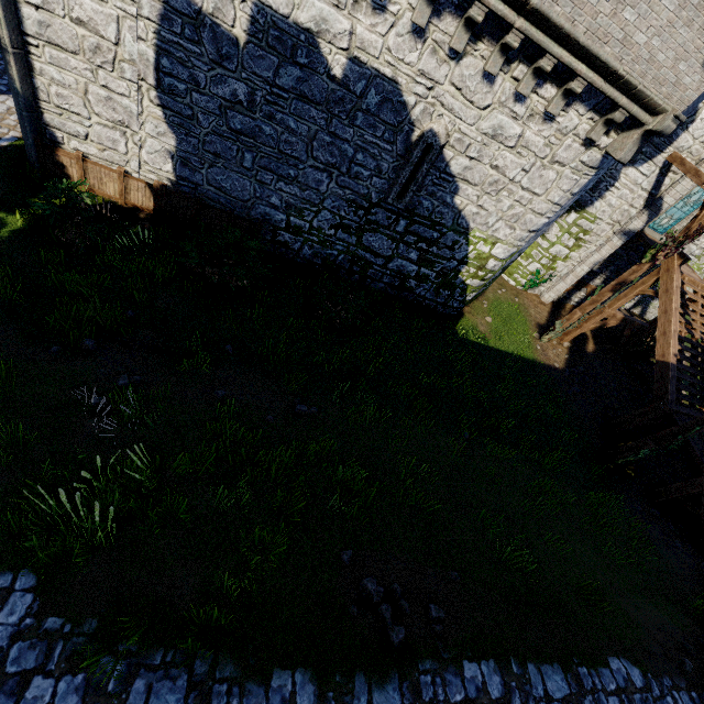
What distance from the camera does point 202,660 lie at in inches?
183

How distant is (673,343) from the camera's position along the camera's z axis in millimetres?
13352

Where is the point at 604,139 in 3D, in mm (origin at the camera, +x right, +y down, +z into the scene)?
(6853, -5778, 9555)

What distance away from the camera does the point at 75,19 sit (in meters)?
7.54

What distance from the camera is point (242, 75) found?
8367mm

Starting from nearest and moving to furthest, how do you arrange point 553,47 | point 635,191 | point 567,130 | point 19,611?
point 19,611, point 553,47, point 567,130, point 635,191

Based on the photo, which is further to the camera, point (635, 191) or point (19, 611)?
point (635, 191)

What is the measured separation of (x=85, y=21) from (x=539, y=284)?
19.9 metres

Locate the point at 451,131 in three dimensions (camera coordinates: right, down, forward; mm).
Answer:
(2649, -5869, 9367)

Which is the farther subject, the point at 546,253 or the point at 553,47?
the point at 546,253

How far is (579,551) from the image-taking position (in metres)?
8.81

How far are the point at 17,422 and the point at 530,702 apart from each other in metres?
9.34

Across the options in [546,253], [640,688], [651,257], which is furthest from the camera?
[546,253]

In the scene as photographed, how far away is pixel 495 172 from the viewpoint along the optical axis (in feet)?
33.6

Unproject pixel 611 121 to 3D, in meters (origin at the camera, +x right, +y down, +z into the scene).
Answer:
(6.62, -5.89, 8.99)

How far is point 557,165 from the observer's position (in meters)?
10.1

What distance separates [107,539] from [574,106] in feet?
44.2

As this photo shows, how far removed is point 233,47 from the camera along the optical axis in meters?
7.97

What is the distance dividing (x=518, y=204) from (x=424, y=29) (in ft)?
18.0

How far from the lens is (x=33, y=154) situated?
9.48 meters

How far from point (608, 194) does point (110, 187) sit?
1889 centimetres

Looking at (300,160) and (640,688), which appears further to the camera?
(300,160)

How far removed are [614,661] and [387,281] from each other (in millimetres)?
11357
